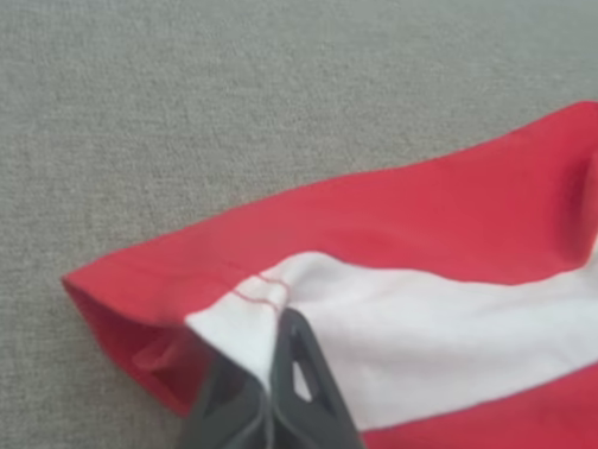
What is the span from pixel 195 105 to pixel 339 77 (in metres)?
0.074

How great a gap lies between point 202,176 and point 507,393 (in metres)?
0.113

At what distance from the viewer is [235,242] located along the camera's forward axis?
154 mm

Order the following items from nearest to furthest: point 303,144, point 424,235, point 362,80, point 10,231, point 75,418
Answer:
point 75,418
point 10,231
point 424,235
point 303,144
point 362,80

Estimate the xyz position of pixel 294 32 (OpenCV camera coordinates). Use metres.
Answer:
(-0.003, -0.089, 0.280)

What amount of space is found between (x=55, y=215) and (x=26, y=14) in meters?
0.109

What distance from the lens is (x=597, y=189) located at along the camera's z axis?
20.4cm

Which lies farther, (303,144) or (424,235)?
(303,144)

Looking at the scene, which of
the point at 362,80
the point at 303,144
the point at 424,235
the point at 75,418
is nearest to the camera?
the point at 75,418

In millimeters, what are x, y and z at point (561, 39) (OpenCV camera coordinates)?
(164, -115, 381)

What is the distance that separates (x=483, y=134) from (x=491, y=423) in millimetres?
156

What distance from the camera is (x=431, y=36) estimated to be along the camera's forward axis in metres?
0.323

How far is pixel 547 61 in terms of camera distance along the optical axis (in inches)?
13.54

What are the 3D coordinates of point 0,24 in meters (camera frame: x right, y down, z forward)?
(-0.113, -0.075, 0.221)

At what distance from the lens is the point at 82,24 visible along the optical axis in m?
0.235

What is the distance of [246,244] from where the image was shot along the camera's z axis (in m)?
0.154

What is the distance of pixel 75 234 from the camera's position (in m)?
0.163

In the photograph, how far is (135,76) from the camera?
0.220 meters

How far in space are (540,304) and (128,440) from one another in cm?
11.3

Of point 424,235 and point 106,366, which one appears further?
point 424,235

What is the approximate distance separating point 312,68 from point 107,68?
0.286ft

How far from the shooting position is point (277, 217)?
0.550 feet

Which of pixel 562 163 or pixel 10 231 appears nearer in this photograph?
pixel 10 231
